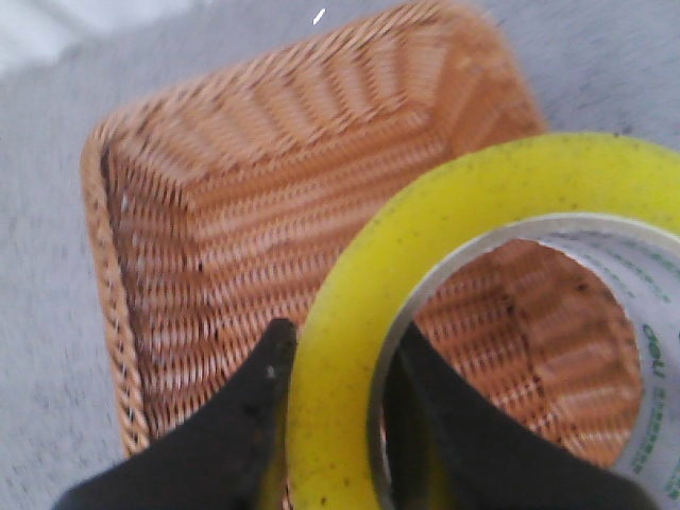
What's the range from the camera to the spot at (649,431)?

Approx. 13.4 centimeters

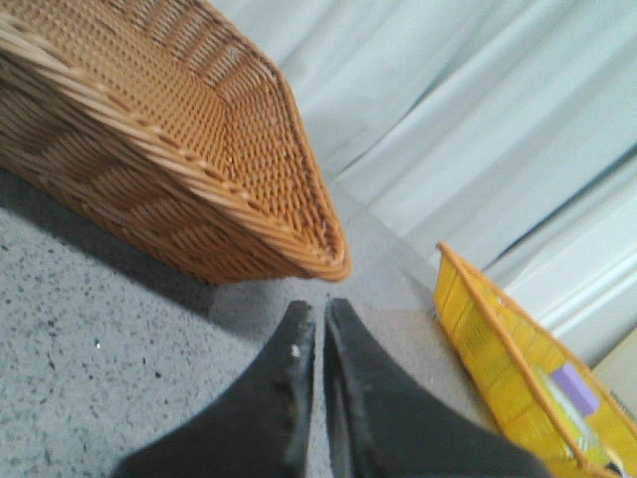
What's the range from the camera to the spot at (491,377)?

Approx. 47.5 centimeters

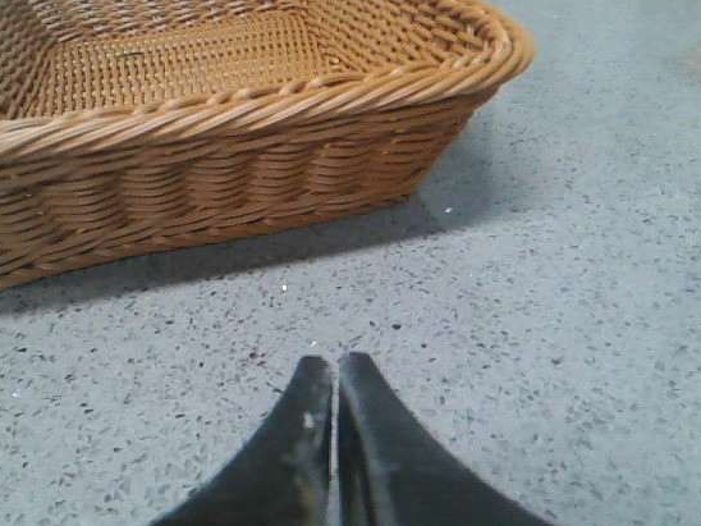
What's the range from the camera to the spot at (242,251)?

Approx. 23.5 centimeters

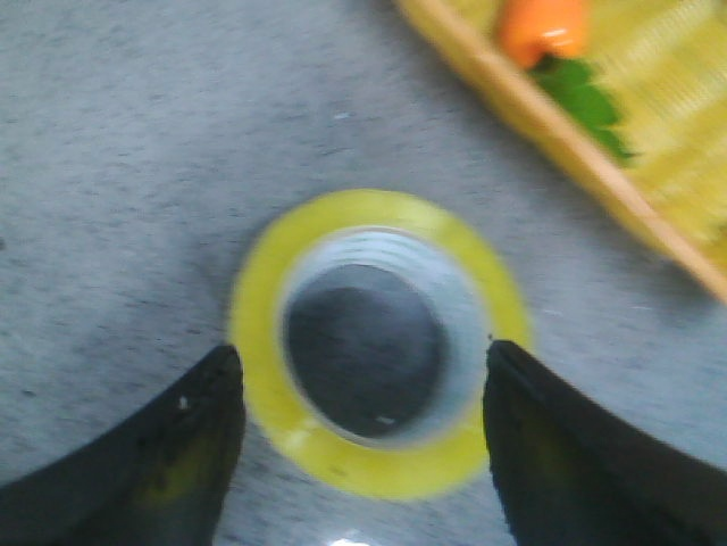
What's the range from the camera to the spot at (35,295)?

Approx. 23.0 centimeters

